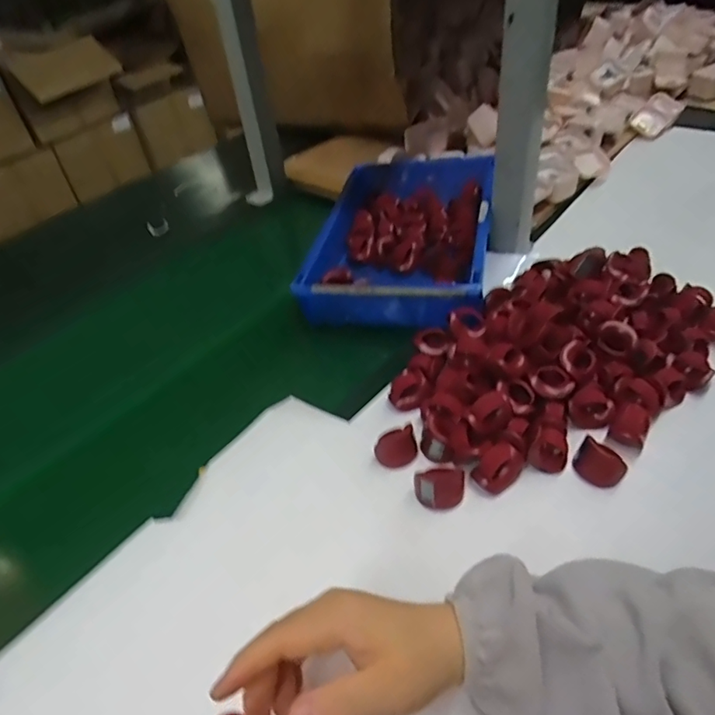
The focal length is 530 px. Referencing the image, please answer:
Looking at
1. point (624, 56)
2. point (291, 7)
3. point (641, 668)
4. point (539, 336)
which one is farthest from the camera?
point (624, 56)

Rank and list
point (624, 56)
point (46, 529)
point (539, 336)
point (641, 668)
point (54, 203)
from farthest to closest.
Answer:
1. point (54, 203)
2. point (46, 529)
3. point (624, 56)
4. point (539, 336)
5. point (641, 668)

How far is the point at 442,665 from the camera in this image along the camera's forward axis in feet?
0.93

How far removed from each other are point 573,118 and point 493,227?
360 mm

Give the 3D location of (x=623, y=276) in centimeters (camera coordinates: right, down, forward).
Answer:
(28.7, -8.8, 57.1)

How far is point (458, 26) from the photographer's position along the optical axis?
42.69 inches

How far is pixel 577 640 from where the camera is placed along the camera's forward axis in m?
0.28

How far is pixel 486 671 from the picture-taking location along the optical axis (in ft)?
0.94

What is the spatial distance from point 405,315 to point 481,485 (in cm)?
22.4

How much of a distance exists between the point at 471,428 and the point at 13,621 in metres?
1.33

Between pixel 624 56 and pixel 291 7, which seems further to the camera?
pixel 624 56

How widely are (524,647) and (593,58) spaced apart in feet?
3.86

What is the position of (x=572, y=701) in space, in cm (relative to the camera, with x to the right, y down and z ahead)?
(11.0, 17.7, 27.3)

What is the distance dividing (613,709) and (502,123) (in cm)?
52.4

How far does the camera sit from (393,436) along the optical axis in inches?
18.08

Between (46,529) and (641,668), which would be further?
(46,529)

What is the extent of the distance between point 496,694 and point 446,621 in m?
0.04

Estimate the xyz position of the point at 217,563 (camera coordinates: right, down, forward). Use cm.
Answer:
(-12.0, 17.7, 45.5)

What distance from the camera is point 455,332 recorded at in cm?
50.4

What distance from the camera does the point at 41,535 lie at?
4.306 feet

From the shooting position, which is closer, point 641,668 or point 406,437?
point 641,668

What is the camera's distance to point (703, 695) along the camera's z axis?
26.7cm

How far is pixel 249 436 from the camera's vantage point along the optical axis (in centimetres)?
49.7
